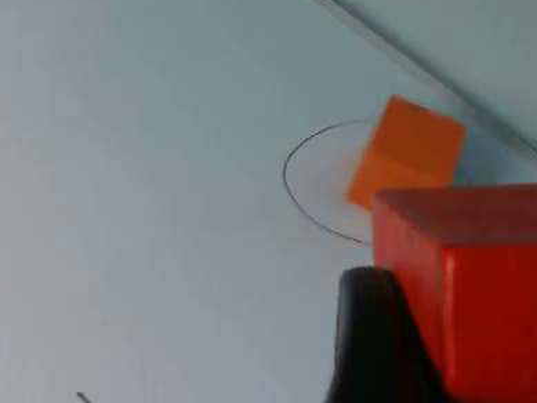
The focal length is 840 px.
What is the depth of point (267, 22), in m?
0.617
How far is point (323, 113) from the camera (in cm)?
56.5
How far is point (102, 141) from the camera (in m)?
0.519
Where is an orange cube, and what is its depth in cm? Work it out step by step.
Position in the image: (412, 151)
Edge pixels: (368, 147), (451, 181)
Span in the image = sqrt((451 - 368)**2 + (181 - 147)**2) = 90 px
Actual span ~ 5.0 cm
Depth = focal length * actual span / span in the image = 840 * 5.0 / 90 = 46.7 cm
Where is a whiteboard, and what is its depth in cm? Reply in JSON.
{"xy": [71, 86], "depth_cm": 54.5}
